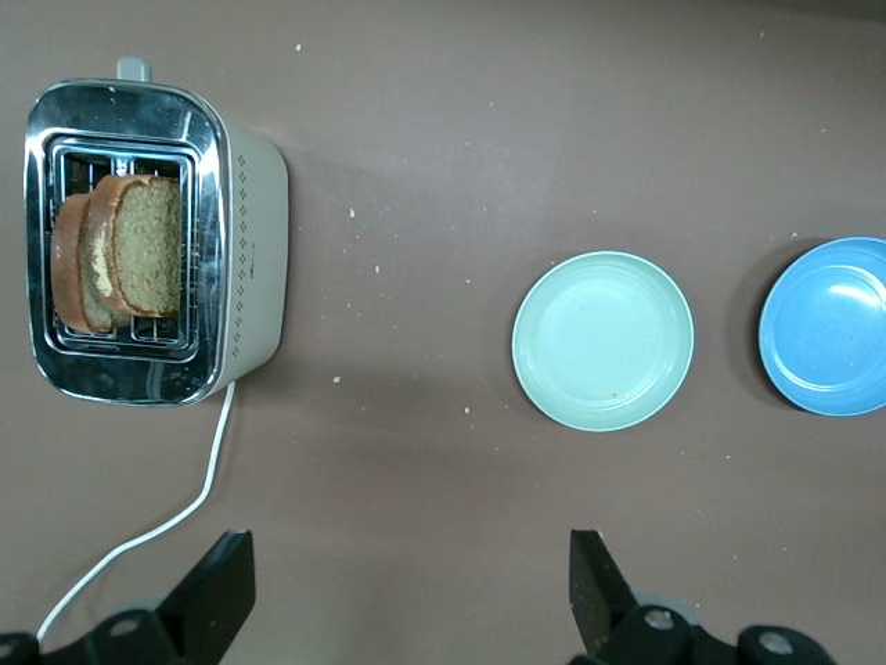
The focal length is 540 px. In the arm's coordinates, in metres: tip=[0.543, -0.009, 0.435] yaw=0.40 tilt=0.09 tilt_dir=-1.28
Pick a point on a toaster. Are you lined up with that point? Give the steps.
Toaster: at (93, 128)
Spot straight below the gripper: (442, 325)
Gap right in the picture ≈ -0.250 m
Gap up in the picture ≈ 0.179 m
Picture right, in the arm's axes = (cos(yaw), sin(yaw)) = (cos(0.40), sin(0.40)) = (0.921, 0.389)
Picture up, in the arm's axes = (-sin(yaw), cos(yaw)) = (-0.389, 0.921)
Move = gap right × picture right + gap up × picture up = -0.250 × (0.921, 0.389) + 0.179 × (-0.389, 0.921) = (-0.300, 0.068) m
Target = tip + move = (0.543, -0.009) + (-0.300, 0.068) = (0.243, 0.059) m
Length of the move = √((-0.300)² + 0.068²) = 0.308 m
Lined up (within 0.02 m)? 0.308 ≥ 0.02, so no
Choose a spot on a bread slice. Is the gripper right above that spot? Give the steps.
Bread slice: at (136, 208)
Spot straight below the gripper: (442, 325)
Gap right in the picture ≈ -0.214 m
Gap up in the picture ≈ 0.119 m
Picture right, in the arm's axes = (cos(yaw), sin(yaw)) = (cos(0.40), sin(0.40)) = (0.921, 0.389)
Picture up, in the arm's axes = (-sin(yaw), cos(yaw)) = (-0.389, 0.921)
Move = gap right × picture right + gap up × picture up = -0.214 × (0.921, 0.389) + 0.119 × (-0.389, 0.921) = (-0.243, 0.026) m
Target = tip + move = (0.543, -0.009) + (-0.243, 0.026) = (0.300, 0.017) m
Length of the move = √((-0.243)² + 0.026²) = 0.244 m
Lined up (within 0.02 m)? 0.244 ≥ 0.02, so no
